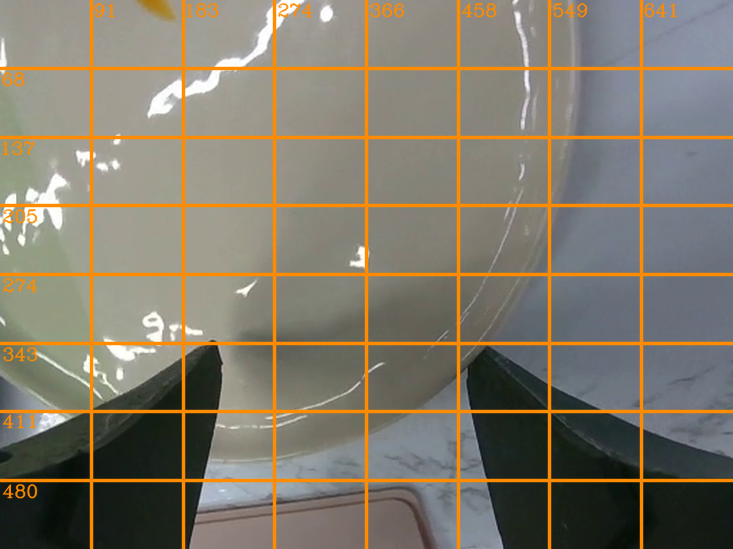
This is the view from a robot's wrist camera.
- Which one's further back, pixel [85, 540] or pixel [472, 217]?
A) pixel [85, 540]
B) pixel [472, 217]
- B) pixel [472, 217]
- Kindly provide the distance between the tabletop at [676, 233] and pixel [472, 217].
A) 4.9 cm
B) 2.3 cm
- A) 4.9 cm
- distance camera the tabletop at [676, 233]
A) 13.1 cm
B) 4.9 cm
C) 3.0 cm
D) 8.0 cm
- A) 13.1 cm
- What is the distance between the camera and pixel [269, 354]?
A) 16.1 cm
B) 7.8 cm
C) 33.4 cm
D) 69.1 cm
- A) 16.1 cm
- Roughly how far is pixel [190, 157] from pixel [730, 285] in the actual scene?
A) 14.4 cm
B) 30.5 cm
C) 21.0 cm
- A) 14.4 cm
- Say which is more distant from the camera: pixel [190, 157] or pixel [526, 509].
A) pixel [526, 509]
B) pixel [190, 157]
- B) pixel [190, 157]
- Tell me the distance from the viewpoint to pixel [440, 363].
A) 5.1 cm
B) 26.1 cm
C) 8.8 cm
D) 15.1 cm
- D) 15.1 cm
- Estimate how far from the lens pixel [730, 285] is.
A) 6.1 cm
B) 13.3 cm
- B) 13.3 cm
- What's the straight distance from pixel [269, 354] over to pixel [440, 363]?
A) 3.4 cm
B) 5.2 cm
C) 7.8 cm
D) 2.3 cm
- B) 5.2 cm
